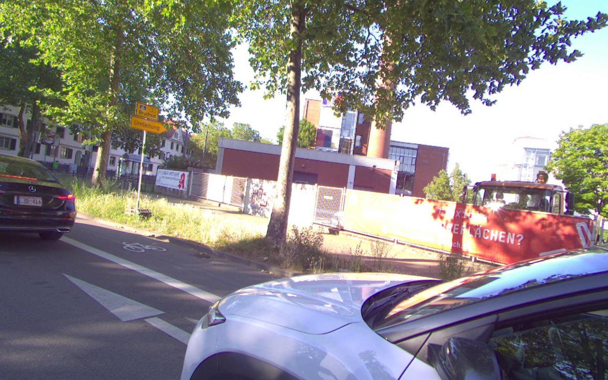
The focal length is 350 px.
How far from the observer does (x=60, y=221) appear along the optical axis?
6077 millimetres

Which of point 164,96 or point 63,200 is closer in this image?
point 63,200

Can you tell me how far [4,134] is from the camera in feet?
157

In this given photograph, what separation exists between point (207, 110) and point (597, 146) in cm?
2593

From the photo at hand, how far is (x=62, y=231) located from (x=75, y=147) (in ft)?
203

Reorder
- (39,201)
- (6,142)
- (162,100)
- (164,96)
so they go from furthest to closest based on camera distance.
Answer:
(6,142), (162,100), (164,96), (39,201)

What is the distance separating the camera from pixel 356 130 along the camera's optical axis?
6303 cm

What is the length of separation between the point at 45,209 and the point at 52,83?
32459 mm

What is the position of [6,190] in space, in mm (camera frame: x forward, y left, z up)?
(5353, 4483, -3)

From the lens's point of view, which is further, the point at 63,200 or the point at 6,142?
the point at 6,142

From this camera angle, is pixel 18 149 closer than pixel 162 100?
No

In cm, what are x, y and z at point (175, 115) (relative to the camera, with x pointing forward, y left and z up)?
(2004, 724, 407)

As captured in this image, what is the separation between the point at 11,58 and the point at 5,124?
28251 mm

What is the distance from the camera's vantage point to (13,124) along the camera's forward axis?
160 feet

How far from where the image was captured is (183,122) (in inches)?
784

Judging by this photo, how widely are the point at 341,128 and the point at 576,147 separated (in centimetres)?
3251

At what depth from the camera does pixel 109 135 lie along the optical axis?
16015mm

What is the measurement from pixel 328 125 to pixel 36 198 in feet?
165

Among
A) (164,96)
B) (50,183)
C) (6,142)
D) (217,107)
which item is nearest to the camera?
(50,183)

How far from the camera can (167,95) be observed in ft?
64.1

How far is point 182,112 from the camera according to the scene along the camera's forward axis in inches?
799

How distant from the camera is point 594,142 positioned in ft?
80.5

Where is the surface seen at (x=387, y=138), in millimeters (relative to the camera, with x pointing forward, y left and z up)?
(54741, -12842, 7654)
